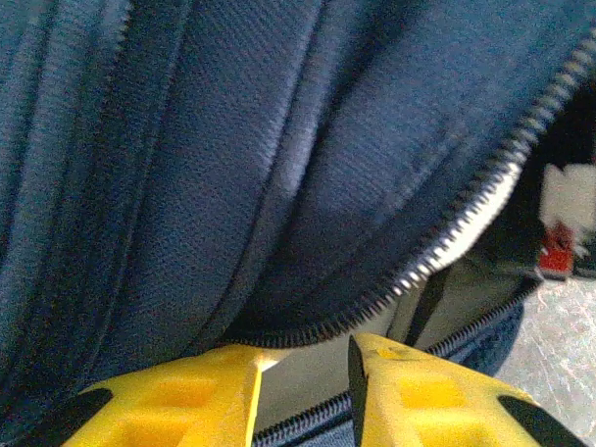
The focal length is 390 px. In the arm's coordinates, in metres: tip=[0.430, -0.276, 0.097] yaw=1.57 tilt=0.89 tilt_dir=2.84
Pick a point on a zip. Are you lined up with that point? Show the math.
Zip: at (328, 415)
Spot straight below the gripper: (297, 355)
Gap right in the image ~ 0.040 m
Gap up in the image ~ -0.022 m
Image right, in the arm's axes = (cos(yaw), sin(yaw)) = (cos(1.57), sin(1.57)) = (0.001, 1.000)
Image up, in the arm's axes = (-sin(yaw), cos(yaw)) = (-1.000, 0.001)
Move = gap right * image right + gap up * image up = 0.040 * (0.001, 1.000) + (-0.022) * (-1.000, 0.001) = (0.022, 0.040) m
New position = tip + move = (0.430, -0.276) + (0.022, 0.040) = (0.452, -0.236) m
Length of the move = sqrt(0.022**2 + 0.040**2) = 0.046 m
Lined up (within 0.02 m)? 0.046 >= 0.02, so no
